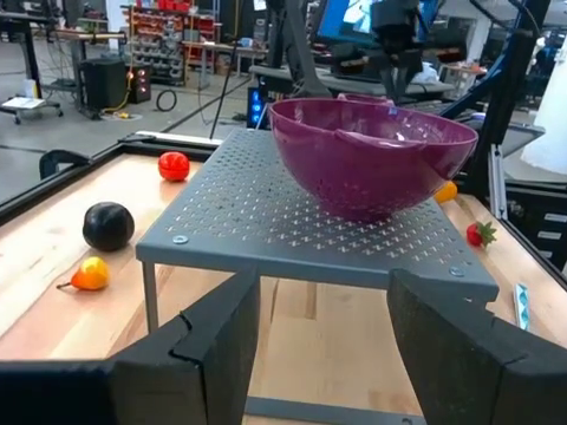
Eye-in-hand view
- What distance separates point (97, 171) from the camera?
- Close to 57.7 cm.
- Please estimate how far point (97, 171) lies from point (175, 167).
- About 12.4 cm, straight-line.
- Estimate the true distance between point (30, 380) and point (65, 162).
- They're about 64.5 cm apart.
- Which object lies further away from the lens, point (14, 72) or point (30, 380)?
- Probably point (14, 72).
- Quick check: how far is point (14, 72) from point (126, 229)?
- Somewhere around 456.5 cm.
- Find the depth of point (126, 229).
- Estimated at 41.7 cm.
- Can you tell me whether point (65, 162) or point (105, 237) is closer to the camera?
- The closer one is point (105, 237).
